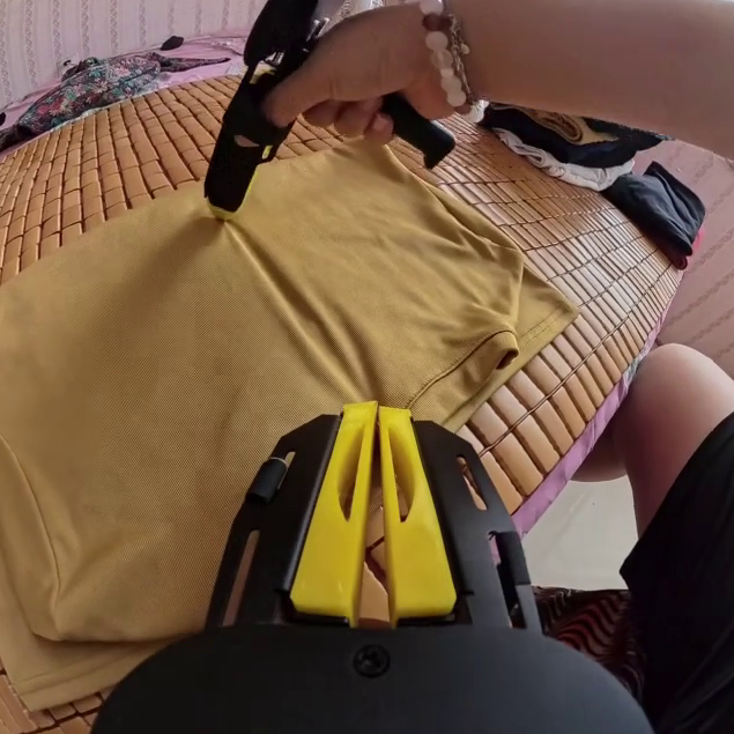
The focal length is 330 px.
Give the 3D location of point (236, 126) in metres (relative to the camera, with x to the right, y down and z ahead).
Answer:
(-0.075, -0.139, 0.151)

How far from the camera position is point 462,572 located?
0.06 metres

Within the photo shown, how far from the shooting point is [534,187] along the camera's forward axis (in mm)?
407

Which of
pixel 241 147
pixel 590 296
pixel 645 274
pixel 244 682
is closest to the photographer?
pixel 244 682

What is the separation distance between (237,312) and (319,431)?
125 millimetres

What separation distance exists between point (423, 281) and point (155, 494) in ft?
0.72

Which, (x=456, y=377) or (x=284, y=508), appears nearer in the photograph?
(x=284, y=508)

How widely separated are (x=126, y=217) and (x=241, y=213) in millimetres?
105

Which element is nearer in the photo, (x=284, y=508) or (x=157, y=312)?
(x=284, y=508)

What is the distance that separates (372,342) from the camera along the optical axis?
20.3 centimetres

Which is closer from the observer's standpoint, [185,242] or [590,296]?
[185,242]

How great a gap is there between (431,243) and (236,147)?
0.17 metres

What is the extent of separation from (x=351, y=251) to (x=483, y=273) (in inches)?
4.42

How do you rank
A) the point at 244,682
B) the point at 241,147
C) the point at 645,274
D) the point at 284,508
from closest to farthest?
the point at 244,682 < the point at 284,508 < the point at 241,147 < the point at 645,274

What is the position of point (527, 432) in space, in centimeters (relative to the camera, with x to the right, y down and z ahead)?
(10.5, 4.1, 19.3)

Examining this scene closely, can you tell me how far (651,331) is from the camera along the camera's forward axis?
1.057 ft

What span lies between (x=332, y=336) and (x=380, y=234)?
116mm

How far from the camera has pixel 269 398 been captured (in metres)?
0.17

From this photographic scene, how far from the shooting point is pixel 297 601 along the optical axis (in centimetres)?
5.6

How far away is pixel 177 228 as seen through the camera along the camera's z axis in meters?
0.22

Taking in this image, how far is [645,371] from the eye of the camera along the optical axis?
11.74 inches

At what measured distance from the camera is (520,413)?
199 millimetres

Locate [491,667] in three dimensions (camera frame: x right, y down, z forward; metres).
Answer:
(0.021, 0.050, 0.037)
